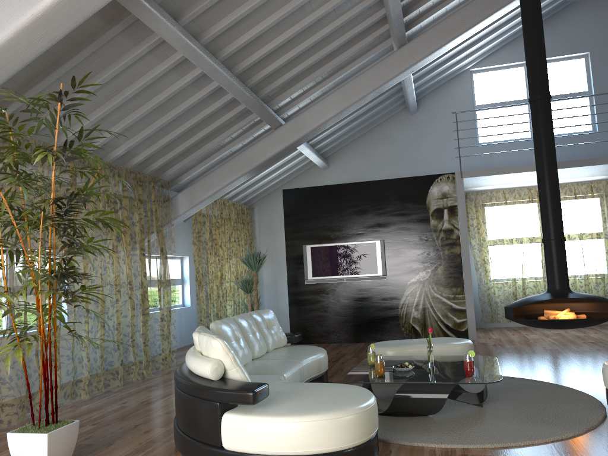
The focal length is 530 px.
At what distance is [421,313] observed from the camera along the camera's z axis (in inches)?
324

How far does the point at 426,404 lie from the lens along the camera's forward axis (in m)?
3.93

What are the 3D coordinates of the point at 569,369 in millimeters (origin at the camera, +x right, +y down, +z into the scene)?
(2765, 1477, 5492)

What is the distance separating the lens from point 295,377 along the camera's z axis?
4.42m

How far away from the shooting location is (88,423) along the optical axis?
442 cm

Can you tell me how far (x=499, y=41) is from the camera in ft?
31.6

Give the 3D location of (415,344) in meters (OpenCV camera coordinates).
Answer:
(1.16, 1.21, 5.46)

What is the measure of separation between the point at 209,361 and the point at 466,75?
27.8 feet

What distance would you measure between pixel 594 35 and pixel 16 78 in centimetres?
940

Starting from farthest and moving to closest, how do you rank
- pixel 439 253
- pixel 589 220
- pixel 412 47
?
pixel 589 220, pixel 439 253, pixel 412 47

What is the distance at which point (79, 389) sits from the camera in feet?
26.8

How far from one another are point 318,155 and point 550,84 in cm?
447

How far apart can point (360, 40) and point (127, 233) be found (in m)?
8.70

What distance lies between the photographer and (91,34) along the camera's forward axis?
435cm

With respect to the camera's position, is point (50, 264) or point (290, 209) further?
point (290, 209)

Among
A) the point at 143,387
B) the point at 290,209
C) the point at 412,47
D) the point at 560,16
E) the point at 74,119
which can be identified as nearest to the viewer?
the point at 74,119

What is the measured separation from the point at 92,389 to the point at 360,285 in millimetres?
4643

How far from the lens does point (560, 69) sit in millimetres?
9669

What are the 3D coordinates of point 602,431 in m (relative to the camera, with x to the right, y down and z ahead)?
(1.97, 1.34, 3.48)

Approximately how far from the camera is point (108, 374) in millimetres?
9262

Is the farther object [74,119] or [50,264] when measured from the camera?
[74,119]

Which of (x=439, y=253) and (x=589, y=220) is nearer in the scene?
(x=439, y=253)

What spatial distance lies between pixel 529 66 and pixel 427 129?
4.01 metres
